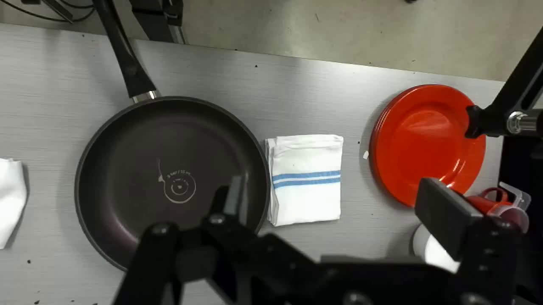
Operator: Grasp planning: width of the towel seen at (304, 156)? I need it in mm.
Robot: 134 millimetres.
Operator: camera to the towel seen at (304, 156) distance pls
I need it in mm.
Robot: 569 millimetres.
